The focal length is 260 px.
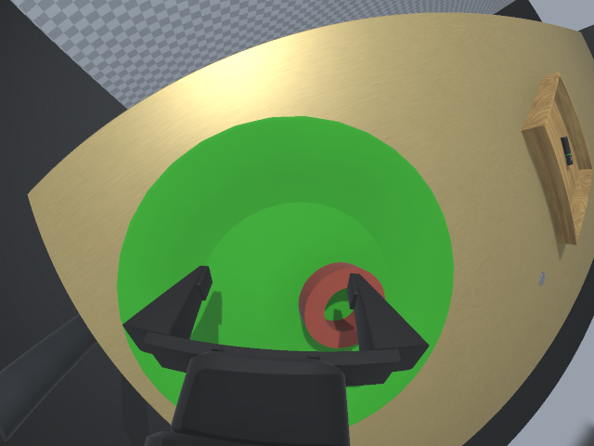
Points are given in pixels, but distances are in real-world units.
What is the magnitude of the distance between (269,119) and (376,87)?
10.2cm

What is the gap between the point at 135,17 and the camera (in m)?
0.30

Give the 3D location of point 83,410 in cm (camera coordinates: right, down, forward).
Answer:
(-119.2, 104.2, 78.0)

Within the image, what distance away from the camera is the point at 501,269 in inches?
8.81

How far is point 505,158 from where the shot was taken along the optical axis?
21.8 cm

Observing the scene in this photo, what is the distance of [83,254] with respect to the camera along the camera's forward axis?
0.468 ft

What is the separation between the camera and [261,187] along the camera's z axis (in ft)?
0.52

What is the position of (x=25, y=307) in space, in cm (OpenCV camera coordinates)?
(-137.7, 42.6, 71.0)

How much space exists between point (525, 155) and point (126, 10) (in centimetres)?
66.9

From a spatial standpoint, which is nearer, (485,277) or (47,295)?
(485,277)

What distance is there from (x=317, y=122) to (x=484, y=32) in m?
0.32

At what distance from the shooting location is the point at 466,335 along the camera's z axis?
0.22 meters

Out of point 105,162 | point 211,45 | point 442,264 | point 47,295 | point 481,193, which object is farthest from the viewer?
point 47,295

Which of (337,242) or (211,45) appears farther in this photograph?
(211,45)

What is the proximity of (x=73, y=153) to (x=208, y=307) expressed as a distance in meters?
0.16

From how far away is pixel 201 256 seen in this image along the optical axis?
157 millimetres

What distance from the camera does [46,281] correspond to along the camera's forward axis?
747 mm
